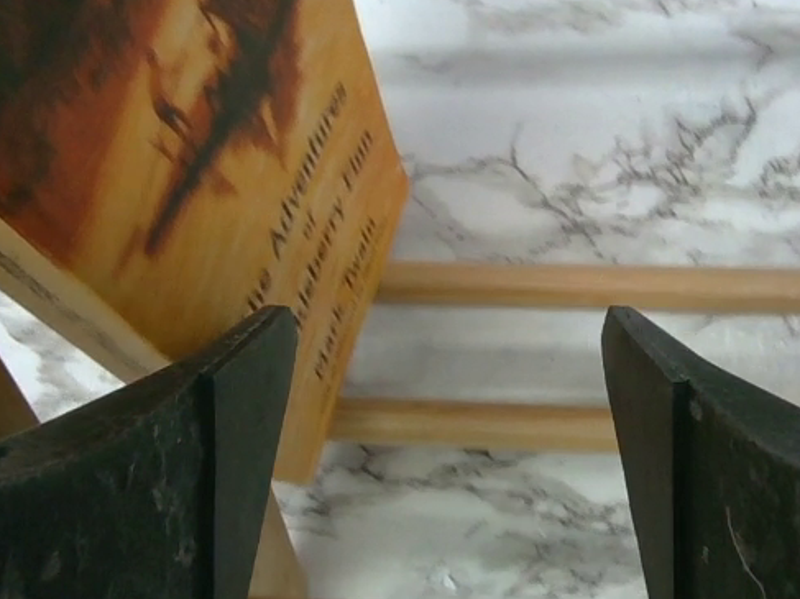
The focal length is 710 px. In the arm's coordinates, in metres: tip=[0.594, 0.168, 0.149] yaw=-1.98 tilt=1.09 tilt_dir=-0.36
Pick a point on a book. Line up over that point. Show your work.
Book: pixel (73, 63)
Going straight down, the gripper lands at: (491, 349)
Gap right in the picture ≈ -0.043 m
Gap up in the picture ≈ 0.031 m
Picture right, in the arm's axes = (cos(yaw), sin(yaw)) = (cos(-1.98), sin(-1.98)) = (-0.398, -0.917)
Picture up, in the arm's axes = (-sin(yaw), cos(yaw)) = (0.917, -0.398)
Move = gap right × picture right + gap up × picture up = -0.043 × (-0.398, -0.917) + 0.031 × (0.917, -0.398) = (0.046, 0.027) m
New position = tip + move = (0.594, 0.168) + (0.046, 0.027) = (0.640, 0.195) m
Distance to move = √(0.046² + 0.027²) = 0.053 m
Lined up before the move (within 0.02 m)? 0.053 ≥ 0.02, so no
